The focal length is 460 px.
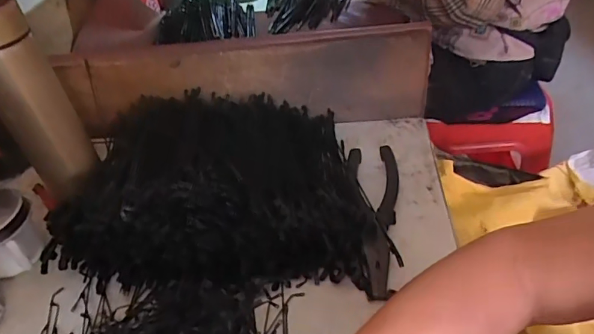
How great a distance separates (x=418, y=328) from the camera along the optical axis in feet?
0.903

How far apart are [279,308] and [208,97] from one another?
29.3 centimetres

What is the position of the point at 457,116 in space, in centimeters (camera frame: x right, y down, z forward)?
(32.7, -10.2, 92.7)

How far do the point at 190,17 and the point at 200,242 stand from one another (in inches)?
22.95

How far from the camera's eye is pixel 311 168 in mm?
483

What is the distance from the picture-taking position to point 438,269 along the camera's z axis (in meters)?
0.315

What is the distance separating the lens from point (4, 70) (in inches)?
16.22

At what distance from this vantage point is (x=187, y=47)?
21.14 inches

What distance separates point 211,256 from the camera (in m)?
0.406

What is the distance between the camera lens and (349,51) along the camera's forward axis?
516 millimetres

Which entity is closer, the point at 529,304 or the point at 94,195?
the point at 529,304

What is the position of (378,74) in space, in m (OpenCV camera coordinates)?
(0.095, -0.107, 0.528)

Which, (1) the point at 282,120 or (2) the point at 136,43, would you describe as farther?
(2) the point at 136,43

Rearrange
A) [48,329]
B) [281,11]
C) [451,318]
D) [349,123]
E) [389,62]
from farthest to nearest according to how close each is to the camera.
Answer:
[281,11] > [349,123] > [389,62] > [48,329] > [451,318]

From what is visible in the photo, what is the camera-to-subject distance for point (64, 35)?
2.604 feet

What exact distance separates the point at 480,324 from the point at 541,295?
0.140ft

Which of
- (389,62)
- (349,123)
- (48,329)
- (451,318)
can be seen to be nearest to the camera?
(451,318)

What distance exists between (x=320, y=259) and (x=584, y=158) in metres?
0.739

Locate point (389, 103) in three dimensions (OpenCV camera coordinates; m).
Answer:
(0.113, -0.078, 0.556)

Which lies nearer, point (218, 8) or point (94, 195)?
point (94, 195)

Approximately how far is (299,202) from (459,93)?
0.578m

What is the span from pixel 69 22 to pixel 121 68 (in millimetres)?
333

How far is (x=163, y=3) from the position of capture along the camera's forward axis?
37.61 inches
